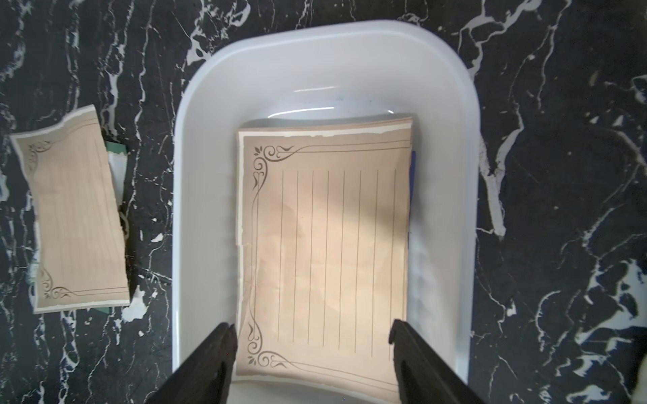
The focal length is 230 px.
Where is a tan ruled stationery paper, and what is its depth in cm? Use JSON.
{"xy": [324, 178], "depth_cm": 17.1}
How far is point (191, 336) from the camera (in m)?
0.139
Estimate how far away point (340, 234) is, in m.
0.169
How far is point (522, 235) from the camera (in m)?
0.154
